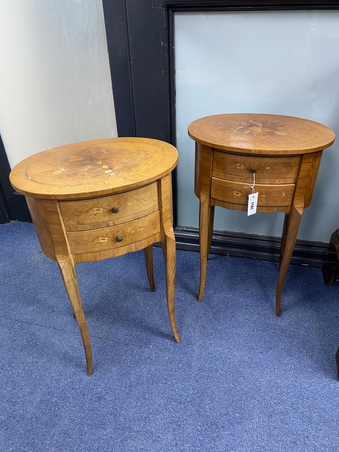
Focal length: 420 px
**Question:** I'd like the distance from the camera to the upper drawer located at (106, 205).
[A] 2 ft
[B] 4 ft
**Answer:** [B]

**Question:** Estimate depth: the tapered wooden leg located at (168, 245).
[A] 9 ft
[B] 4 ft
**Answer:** [B]

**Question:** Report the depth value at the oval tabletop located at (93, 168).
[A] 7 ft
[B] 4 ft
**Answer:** [B]

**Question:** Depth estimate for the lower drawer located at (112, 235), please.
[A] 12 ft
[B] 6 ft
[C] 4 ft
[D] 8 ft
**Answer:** [C]

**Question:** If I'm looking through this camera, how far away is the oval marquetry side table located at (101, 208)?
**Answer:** 4 ft

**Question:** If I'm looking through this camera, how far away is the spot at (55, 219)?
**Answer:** 4 ft

